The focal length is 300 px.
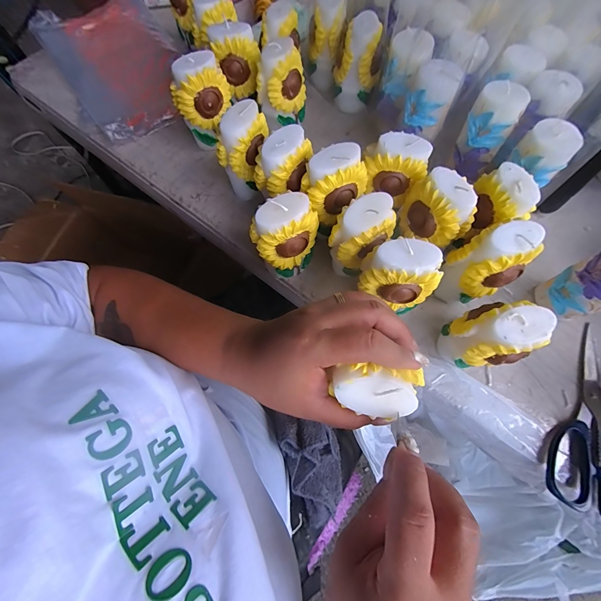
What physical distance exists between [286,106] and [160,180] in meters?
0.196

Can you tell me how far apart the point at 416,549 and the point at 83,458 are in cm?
17.1

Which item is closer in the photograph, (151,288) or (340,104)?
(151,288)

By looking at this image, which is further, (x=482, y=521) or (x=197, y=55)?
(x=482, y=521)

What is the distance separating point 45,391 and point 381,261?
0.801 ft

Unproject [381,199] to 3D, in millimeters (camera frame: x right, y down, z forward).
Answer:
(73, -91, 274)

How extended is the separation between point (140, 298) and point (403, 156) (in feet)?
0.923

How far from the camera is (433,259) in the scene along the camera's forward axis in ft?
0.828

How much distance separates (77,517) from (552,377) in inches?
16.07

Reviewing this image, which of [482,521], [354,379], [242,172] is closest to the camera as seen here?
[354,379]

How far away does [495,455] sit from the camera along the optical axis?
1.031ft

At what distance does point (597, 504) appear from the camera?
0.881ft

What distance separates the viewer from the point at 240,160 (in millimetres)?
333

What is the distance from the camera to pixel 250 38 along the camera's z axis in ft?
1.248

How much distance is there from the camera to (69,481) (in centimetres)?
15.0

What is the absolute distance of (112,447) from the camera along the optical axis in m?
0.172

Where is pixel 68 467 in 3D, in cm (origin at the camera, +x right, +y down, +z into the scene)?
(-11.6, 8.4, 15.2)

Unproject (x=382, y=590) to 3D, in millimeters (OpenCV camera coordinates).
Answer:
(39, 137, 144)

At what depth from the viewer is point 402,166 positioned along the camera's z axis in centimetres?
30.6

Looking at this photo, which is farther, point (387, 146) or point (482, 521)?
point (482, 521)

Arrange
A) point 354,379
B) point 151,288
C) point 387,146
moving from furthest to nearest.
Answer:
point 387,146
point 151,288
point 354,379

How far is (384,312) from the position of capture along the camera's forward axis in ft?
0.643

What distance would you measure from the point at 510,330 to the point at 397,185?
180 millimetres
